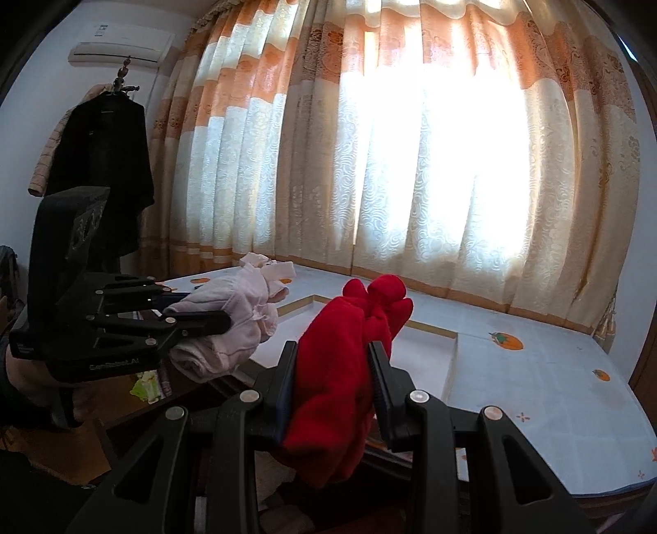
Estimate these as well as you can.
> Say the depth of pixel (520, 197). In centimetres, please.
47.7 cm.
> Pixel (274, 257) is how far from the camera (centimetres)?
93.4 cm.
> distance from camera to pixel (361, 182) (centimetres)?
68.3 cm.
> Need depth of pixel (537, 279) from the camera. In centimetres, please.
48.0 cm.
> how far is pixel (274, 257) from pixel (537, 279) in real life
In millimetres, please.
867 mm.
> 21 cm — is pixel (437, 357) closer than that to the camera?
No.
